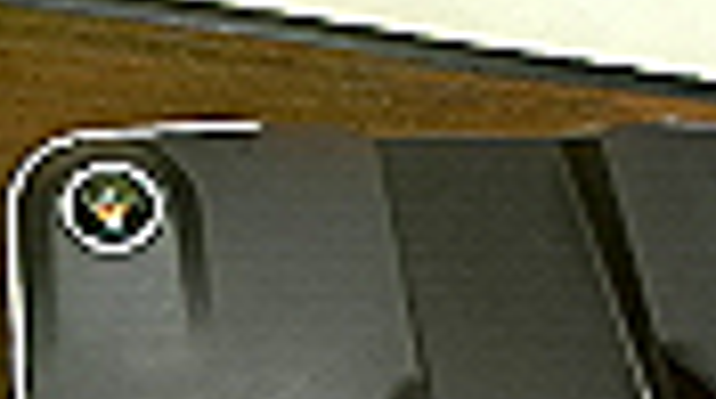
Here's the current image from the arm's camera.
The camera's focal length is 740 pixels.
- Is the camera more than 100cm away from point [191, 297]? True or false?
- False.
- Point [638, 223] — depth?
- Close to 56.0cm.
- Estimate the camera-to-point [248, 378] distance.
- Estimated at 45.0cm.
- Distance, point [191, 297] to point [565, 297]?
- 27.8cm
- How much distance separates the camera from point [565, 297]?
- It's 55.6cm away.
